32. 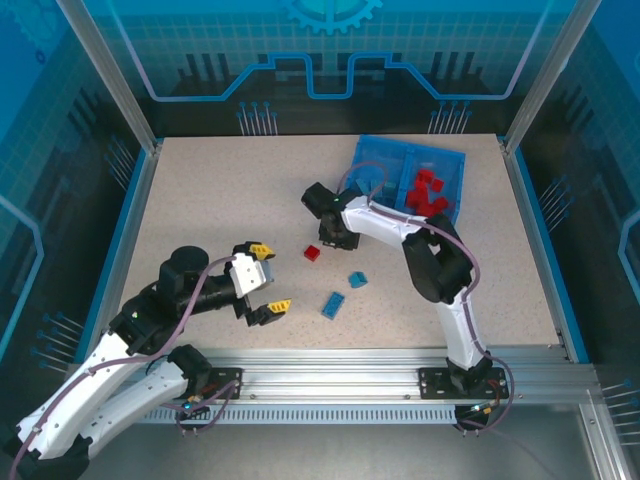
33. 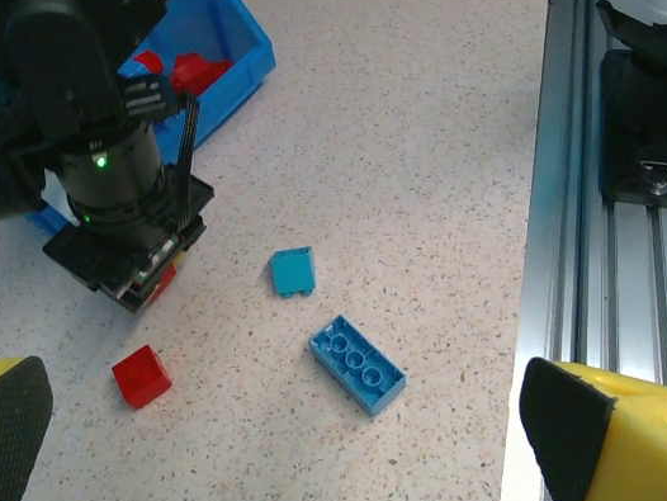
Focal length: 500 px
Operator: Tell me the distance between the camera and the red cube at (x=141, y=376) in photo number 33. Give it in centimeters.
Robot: 35.7 centimeters
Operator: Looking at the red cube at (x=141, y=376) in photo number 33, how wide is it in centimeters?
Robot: 3.3 centimeters
